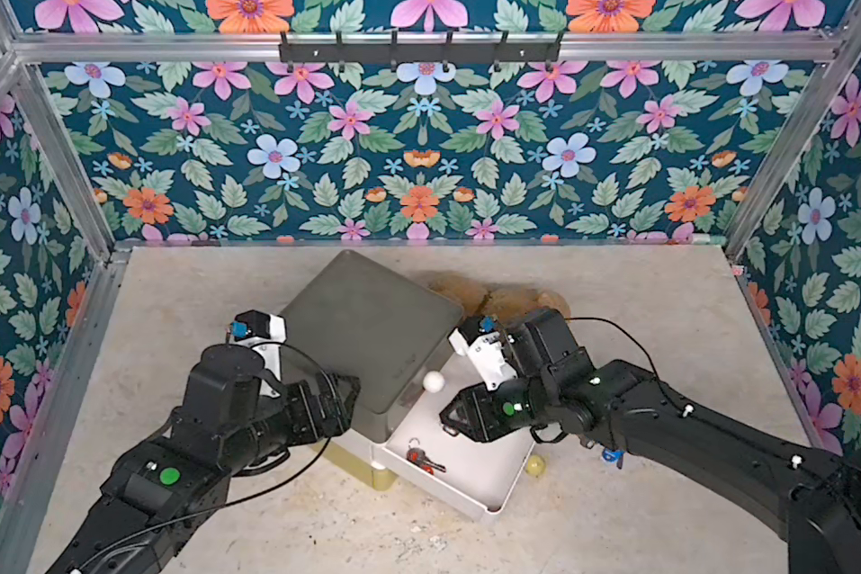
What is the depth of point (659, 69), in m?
1.00
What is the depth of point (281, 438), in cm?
65.6
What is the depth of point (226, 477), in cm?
56.5
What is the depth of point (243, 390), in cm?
57.5
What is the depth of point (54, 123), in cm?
105.2
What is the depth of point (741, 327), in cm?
111.9
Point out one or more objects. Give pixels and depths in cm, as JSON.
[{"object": "black hook rail", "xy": [340, 50], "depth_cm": 94.0}]
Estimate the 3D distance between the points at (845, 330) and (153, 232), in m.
1.17
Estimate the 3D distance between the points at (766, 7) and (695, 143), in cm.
23.5
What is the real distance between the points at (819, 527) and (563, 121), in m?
0.78
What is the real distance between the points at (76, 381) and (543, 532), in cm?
76.0
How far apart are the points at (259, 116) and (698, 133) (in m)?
0.72
